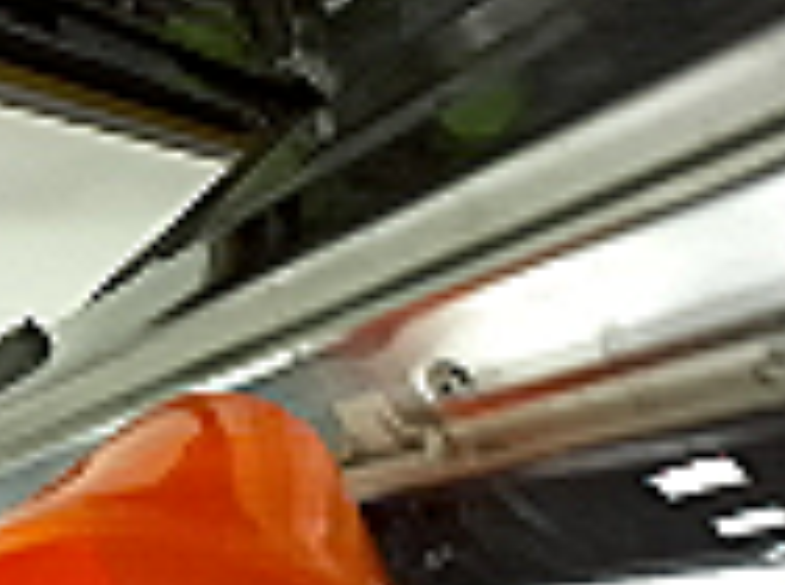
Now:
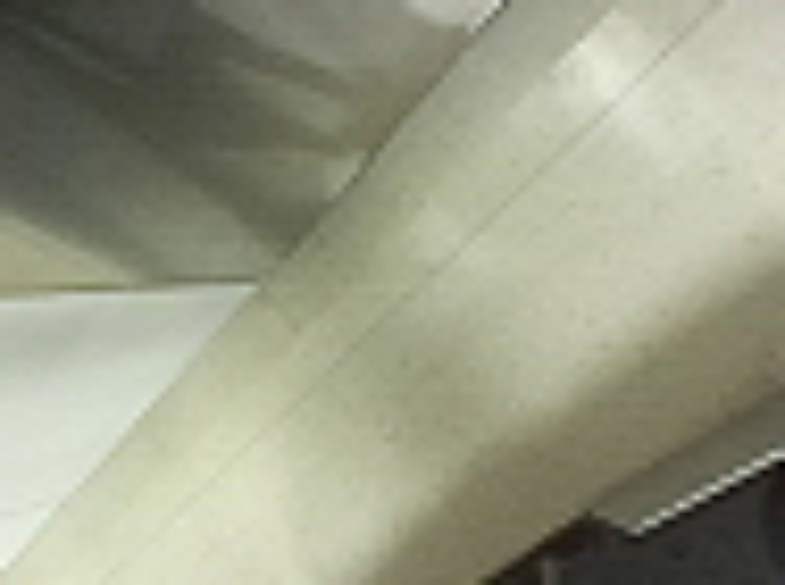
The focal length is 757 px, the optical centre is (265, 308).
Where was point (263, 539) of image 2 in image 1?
hidden
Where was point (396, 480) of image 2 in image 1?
hidden
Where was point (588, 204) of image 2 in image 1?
hidden
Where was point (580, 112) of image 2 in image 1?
hidden
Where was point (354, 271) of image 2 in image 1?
hidden
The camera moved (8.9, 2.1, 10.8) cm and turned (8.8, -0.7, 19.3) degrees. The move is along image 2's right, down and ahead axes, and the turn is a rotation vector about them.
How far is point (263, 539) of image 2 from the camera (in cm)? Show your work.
Match in image 1: hidden, so can't triangulate
Depth ≈ 95.1 cm
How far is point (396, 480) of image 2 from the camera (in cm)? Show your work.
Match in image 1: hidden, so can't triangulate
Depth ≈ 81.9 cm
